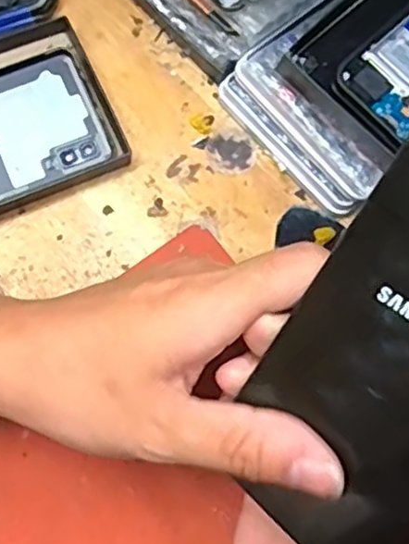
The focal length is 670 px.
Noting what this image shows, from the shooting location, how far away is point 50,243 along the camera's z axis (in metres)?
0.35

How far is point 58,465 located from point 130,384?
101mm

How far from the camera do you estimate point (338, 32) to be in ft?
1.17

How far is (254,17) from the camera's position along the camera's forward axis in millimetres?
339

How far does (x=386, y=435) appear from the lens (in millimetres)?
243

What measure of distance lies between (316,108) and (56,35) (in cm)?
15.5

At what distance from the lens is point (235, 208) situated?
1.220ft

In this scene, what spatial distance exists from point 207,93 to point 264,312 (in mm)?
176

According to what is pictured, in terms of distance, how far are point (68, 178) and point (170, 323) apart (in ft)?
0.48

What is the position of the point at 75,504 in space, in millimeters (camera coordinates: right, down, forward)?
(-61, 107, 318)

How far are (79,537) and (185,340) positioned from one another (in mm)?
128

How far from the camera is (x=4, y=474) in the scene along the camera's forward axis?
315mm

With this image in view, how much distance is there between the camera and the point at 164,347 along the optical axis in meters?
0.24

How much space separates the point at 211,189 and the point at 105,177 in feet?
0.19

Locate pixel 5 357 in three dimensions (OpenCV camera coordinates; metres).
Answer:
(-0.076, 0.032, 0.249)

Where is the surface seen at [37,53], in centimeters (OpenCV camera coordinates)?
(-9.6, -12.6, 36.6)

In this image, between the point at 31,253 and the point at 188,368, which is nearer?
the point at 188,368

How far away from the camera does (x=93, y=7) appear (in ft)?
1.27

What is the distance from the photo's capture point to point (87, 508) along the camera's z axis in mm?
318
